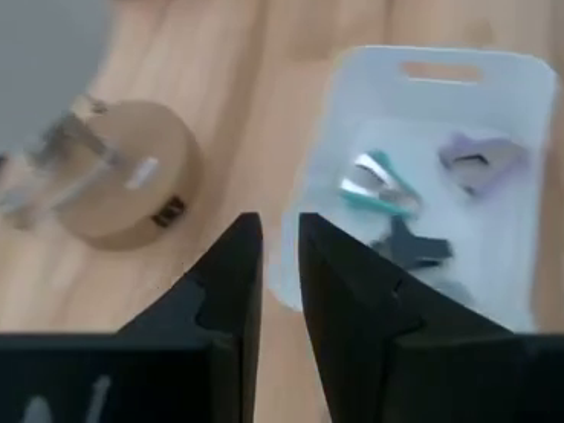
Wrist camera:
left or right: which way must the purple staple remover at (x=482, y=161) shift to be centred horizontally in the frame? Format: JSON
Answer: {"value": "left"}
For a robot that picked up the white bin at (x=396, y=104), which way would it carry it to reach the purple staple remover at (x=482, y=161), left or right in the frame? Format: JSON
Answer: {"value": "right"}
Is the width of the purple staple remover at (x=482, y=161) greater than 1 inch? Format: JSON
Answer: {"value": true}
